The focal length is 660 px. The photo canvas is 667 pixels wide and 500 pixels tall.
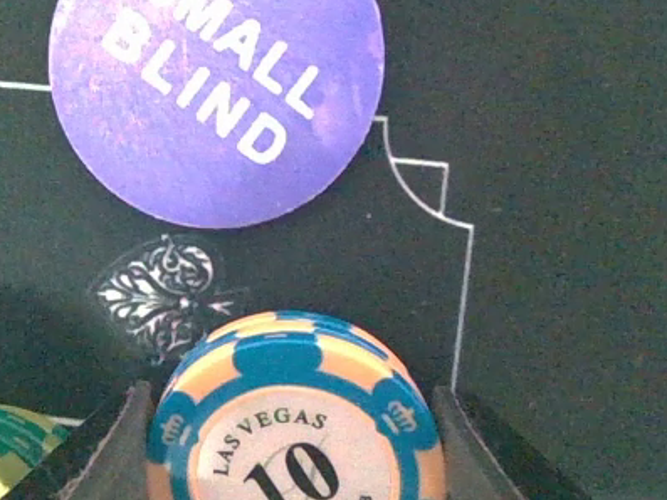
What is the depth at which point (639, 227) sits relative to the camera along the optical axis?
0.097 meters

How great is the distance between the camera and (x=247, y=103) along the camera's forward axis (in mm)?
87

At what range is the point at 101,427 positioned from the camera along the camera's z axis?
0.256ft

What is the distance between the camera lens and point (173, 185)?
0.089 m

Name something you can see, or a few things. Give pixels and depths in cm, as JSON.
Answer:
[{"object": "round mat", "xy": [582, 44], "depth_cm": 9.3}, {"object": "blue chip", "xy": [293, 472], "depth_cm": 9.0}]

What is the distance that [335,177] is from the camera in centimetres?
8.9

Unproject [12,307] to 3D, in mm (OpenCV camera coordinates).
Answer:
(-48, 9, 95)

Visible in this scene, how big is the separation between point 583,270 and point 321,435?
0.044 m

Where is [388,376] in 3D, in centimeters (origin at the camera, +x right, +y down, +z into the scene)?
(0.7, 1.6, 8.8)

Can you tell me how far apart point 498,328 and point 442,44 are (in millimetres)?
41

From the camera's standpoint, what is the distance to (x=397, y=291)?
97mm

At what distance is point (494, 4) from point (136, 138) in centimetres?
5.3

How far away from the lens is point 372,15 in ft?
0.285

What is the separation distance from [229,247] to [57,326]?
0.029 meters

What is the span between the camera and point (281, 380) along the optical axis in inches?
3.43
